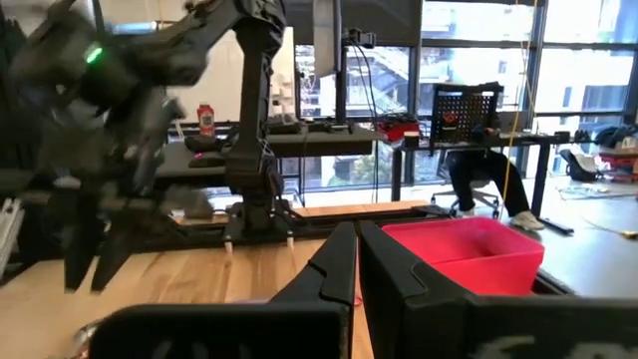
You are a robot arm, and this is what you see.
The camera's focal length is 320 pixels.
I need to know: is the spot at (18, 176) over 10 centimetres from the camera? (yes/no)

yes

Which is nearer to the camera, would you say: the spot at (478, 166) or the spot at (511, 58)?

the spot at (478, 166)

Camera distance of the spot at (306, 48)? Round it. Spell it out.

three hundred twelve centimetres

Which would the camera see as farther away: the spot at (297, 31) or the spot at (40, 78)?

the spot at (297, 31)

Camera distance of the spot at (593, 200)? Round it. Spell it out.

three hundred thirty-three centimetres

